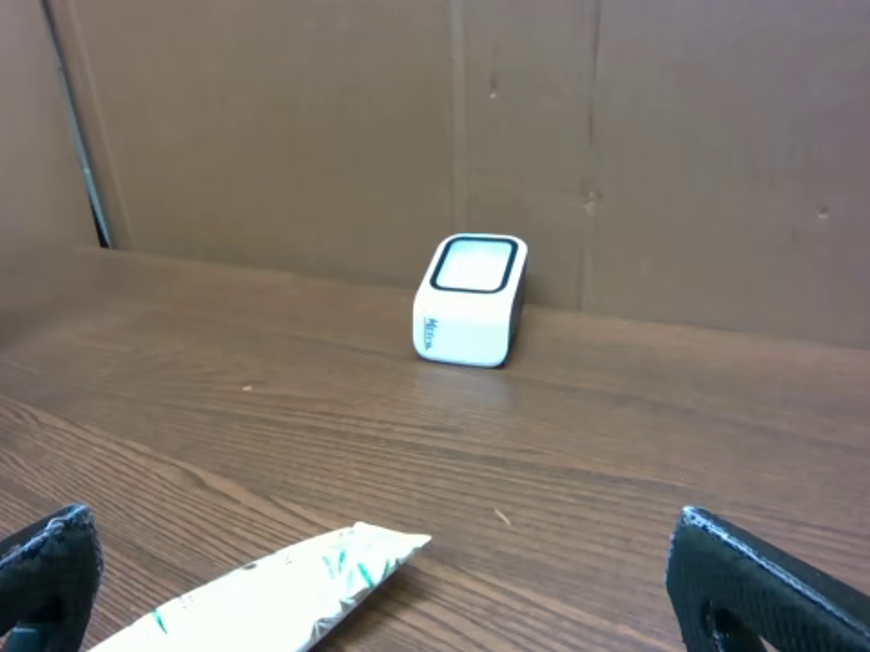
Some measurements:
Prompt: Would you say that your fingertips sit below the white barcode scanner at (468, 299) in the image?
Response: Yes.

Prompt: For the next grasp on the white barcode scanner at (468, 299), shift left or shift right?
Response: Right, as far as I can tell.

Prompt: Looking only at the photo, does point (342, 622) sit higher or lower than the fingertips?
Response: In the photo, point (342, 622) appears lower than the fingertips.

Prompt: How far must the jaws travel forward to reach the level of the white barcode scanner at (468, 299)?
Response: 41.4 cm more.

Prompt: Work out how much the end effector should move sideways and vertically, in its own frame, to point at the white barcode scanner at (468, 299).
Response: The gripper should go 7.5 cm to the right and 12.6 cm down.

